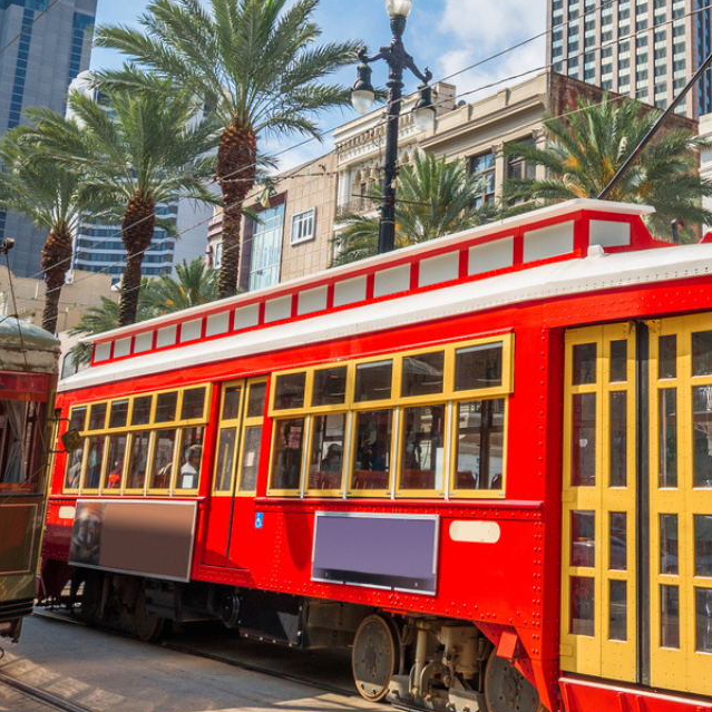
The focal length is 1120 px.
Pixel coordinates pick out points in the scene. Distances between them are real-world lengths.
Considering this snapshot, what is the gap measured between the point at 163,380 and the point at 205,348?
1.14 meters

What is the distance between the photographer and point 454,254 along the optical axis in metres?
9.69

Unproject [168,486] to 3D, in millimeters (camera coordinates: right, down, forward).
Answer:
(-2166, 1473, 13605)

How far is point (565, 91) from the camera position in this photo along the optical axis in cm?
4200

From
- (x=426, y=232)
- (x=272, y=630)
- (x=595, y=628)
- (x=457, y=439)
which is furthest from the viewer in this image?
(x=426, y=232)

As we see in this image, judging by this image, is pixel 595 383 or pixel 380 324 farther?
pixel 380 324

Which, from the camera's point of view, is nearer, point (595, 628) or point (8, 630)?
point (595, 628)

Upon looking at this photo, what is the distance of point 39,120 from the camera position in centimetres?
3020

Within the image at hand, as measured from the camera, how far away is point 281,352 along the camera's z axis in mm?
11483

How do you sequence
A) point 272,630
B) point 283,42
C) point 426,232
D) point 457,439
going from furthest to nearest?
point 426,232 > point 283,42 > point 272,630 > point 457,439

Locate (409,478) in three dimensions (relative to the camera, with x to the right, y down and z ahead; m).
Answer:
(0.46, 0.99, 9.50)

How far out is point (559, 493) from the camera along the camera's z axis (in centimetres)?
797

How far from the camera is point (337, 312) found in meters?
11.2

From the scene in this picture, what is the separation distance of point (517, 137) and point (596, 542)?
120 feet

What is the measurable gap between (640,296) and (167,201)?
80.9 feet

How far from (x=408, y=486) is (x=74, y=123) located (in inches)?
964

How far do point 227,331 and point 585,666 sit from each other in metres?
6.80

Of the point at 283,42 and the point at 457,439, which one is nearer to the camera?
the point at 457,439

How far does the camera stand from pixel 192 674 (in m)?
12.1

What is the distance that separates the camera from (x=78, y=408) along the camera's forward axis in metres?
16.8

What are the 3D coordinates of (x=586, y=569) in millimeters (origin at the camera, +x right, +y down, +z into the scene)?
(1565, 1418, 7745)

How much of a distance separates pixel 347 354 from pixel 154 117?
64.7ft

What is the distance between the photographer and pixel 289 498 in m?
11.1
